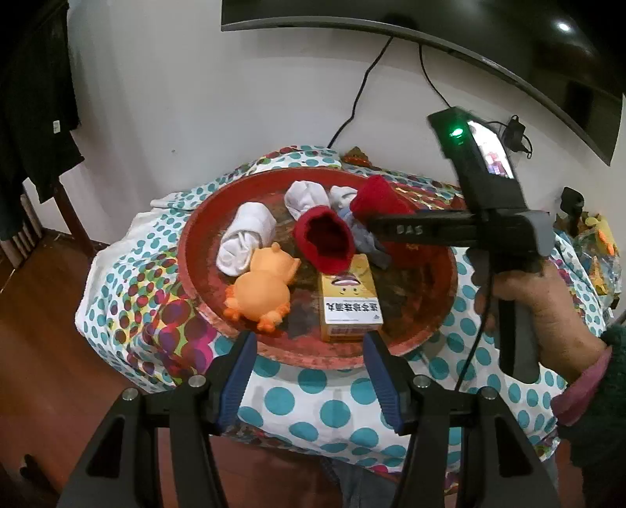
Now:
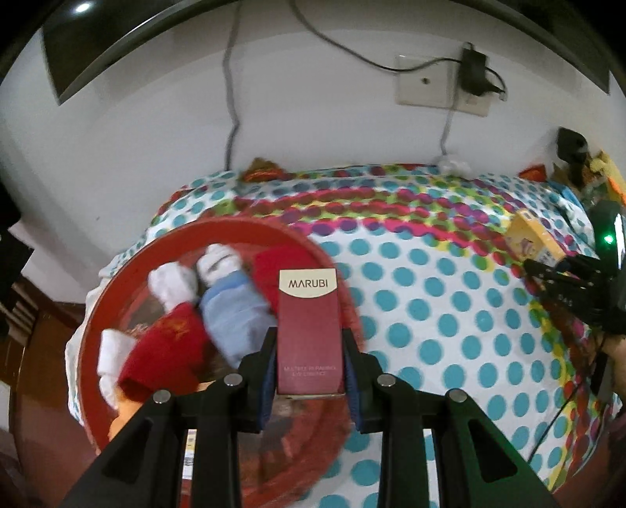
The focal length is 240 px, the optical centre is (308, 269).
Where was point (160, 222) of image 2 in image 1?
[273, 162]
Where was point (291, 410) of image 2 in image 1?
[405, 292]
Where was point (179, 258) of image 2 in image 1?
hidden
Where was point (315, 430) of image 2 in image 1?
[422, 306]
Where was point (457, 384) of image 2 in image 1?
hidden
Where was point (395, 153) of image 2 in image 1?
[450, 176]
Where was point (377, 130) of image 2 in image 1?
[443, 156]
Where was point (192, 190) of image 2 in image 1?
[303, 150]
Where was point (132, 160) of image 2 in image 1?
[246, 109]
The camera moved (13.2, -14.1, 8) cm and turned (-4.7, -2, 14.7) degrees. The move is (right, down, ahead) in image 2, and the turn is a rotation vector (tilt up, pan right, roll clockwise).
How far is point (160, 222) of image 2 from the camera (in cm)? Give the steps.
In image 1: (273, 162)
Lens distortion: too large to triangulate
Depth by eye ≈ 32.8 cm
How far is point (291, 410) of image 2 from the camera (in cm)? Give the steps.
In image 1: (405, 292)
Lens distortion: too large to triangulate
Depth by eye ≈ 17.2 cm
